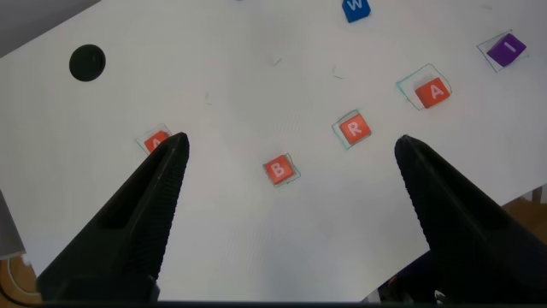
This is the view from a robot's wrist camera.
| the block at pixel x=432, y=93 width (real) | 35 mm |
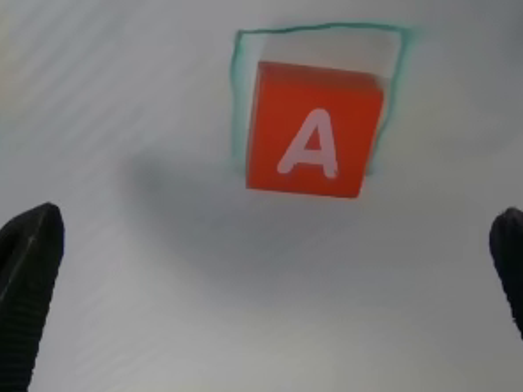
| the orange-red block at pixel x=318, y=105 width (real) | 30 mm |
